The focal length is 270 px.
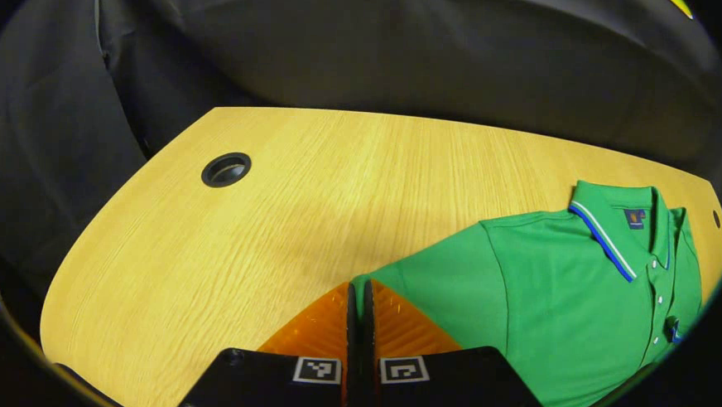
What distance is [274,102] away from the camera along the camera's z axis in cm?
30.7

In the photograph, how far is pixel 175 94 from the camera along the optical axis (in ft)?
1.048

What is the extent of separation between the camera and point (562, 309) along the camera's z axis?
12.4cm

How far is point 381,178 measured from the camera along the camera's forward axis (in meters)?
0.205

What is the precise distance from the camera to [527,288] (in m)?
0.139

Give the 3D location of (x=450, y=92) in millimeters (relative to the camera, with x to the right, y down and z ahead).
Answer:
(97, -133, 248)

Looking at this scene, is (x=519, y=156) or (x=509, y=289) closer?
(x=509, y=289)

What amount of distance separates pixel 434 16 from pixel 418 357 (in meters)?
0.284

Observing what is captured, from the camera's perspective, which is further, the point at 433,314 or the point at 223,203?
the point at 223,203

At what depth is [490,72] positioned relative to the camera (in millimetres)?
215

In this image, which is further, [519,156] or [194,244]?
[519,156]

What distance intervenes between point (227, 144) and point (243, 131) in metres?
0.029

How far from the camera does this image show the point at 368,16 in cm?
19.7

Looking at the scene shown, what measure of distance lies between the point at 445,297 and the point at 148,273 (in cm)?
20.5

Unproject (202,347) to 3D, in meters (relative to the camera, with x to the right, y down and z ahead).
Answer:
(-0.091, 0.099, 0.111)

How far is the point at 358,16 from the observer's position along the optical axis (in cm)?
19.9

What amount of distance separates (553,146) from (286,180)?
0.911 feet
